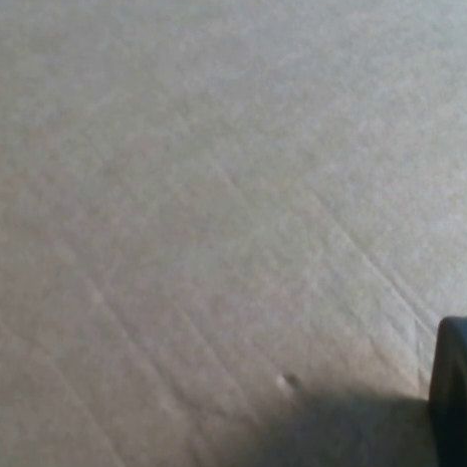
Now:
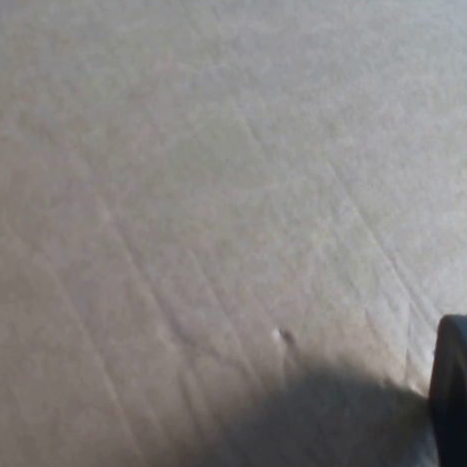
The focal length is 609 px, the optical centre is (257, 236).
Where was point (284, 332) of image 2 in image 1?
[289, 377]
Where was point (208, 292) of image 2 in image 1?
[207, 352]
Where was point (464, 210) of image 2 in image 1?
[460, 212]
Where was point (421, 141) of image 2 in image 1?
[405, 150]
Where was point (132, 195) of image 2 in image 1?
[120, 270]
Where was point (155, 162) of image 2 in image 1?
[138, 232]
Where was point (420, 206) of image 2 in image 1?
[413, 218]
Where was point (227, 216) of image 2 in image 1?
[217, 271]
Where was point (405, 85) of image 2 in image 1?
[381, 97]
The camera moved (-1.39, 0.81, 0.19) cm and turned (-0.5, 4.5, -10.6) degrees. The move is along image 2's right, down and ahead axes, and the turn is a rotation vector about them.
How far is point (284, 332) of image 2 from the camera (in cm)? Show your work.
In image 1: (289, 377)
Lens distortion: small
Without the rotation = (289, 377) rotated by (0.5, -4.5, 10.6) degrees = (215, 371)
Shift in x = 215 - 284 = -69 px
Pixels from centre = 215 - 257 = -42 px
Depth = (focal length * move right - pixels from centre * move ahead) / shift = (609 * (-1.39) - (-42) * 0.19) / (-69) = (-846.51 - (-7.98)) / (-69) = -838.53 / (-69) = 12.2 cm
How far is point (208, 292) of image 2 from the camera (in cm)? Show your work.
In image 1: (207, 352)
Lens distortion: small
Without the rotation = (207, 352) rotated by (0.5, -4.5, 10.6) degrees = (139, 332)
Shift in x = 139 - 208 = -69 px
Pixels from centre = 139 - 257 = -118 px
Depth = (focal length * move right - pixels from centre * move ahead) / shift = (609 * (-1.39) - (-118) * 0.19) / (-69) = (-846.51 - (-22.42)) / (-69) = -824.09 / (-69) = 11.9 cm
